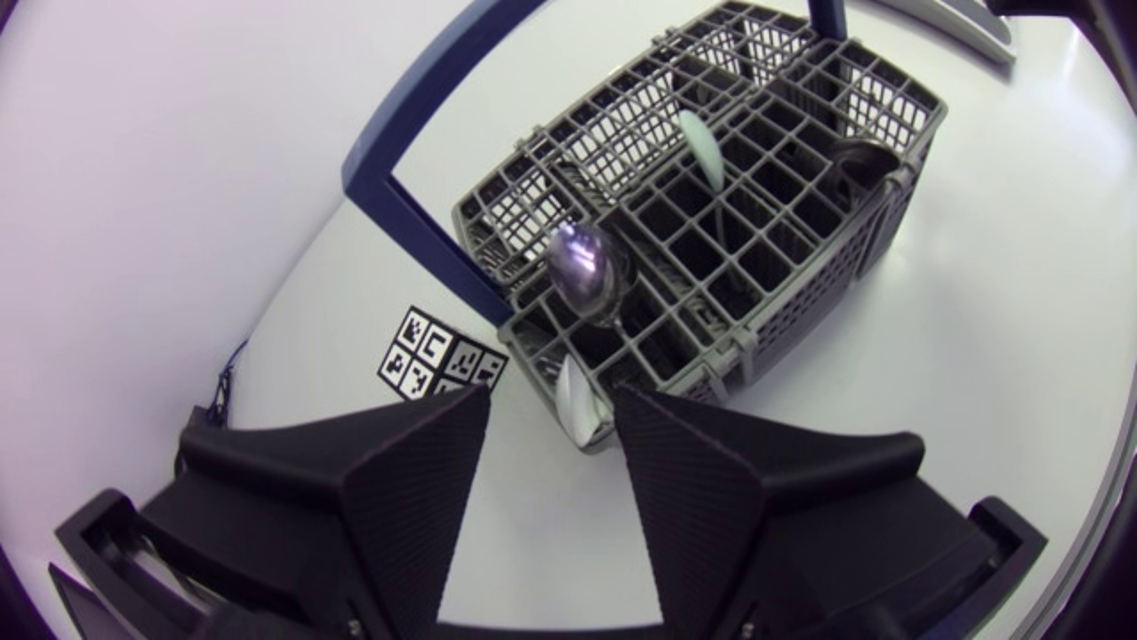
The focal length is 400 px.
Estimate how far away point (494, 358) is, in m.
0.288
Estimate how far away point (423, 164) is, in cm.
47.9
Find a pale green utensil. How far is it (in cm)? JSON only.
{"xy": [700, 143], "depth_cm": 12.7}
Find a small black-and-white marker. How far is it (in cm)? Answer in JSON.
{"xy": [439, 352], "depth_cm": 25.5}
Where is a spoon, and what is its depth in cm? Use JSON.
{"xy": [578, 406], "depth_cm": 13.2}
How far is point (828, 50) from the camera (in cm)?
13.7
